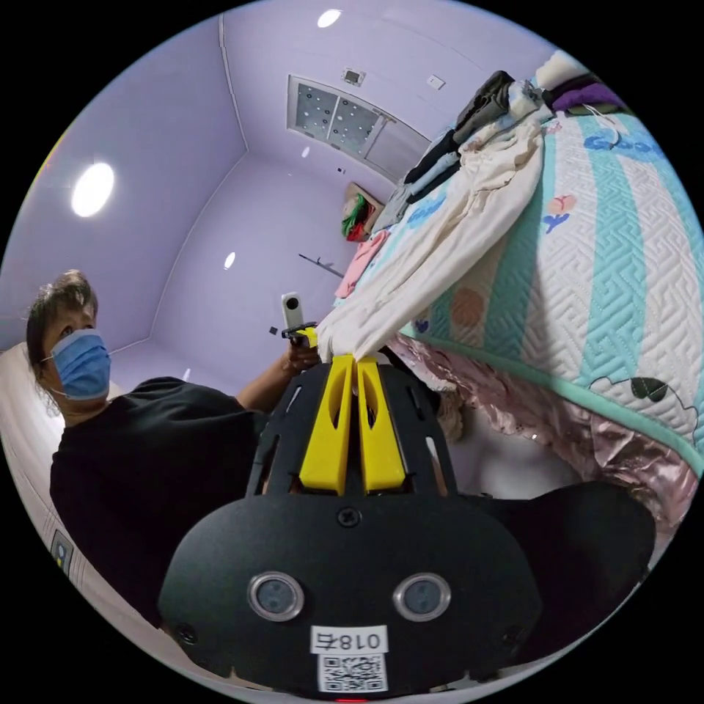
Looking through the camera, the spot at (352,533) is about 1.6 inches away.
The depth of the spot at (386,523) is 1.7 inches.
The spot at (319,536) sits 1.6 inches from the camera.
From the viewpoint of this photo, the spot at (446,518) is 1.7 inches away.
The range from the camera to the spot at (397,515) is 1.8 inches.
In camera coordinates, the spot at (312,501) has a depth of 1.9 inches.
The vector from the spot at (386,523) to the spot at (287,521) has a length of 1.0 inches.
